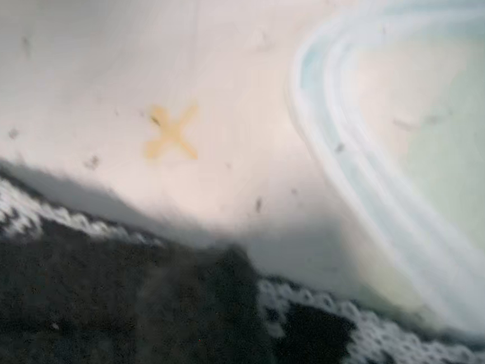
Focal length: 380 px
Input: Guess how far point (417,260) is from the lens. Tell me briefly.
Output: Point (417,260) lies at roughly 4.0 inches from the camera.
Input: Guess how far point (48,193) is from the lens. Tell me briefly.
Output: Point (48,193) lies at roughly 5.4 inches from the camera.
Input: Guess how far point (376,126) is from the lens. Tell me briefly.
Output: Point (376,126) lies at roughly 4.5 inches from the camera.
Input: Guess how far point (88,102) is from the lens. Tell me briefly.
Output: Point (88,102) lies at roughly 5.7 inches from the camera.
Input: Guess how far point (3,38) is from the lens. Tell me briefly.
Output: Point (3,38) lies at roughly 6.4 inches from the camera.
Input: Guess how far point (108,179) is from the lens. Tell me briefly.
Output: Point (108,179) lies at roughly 5.2 inches from the camera.
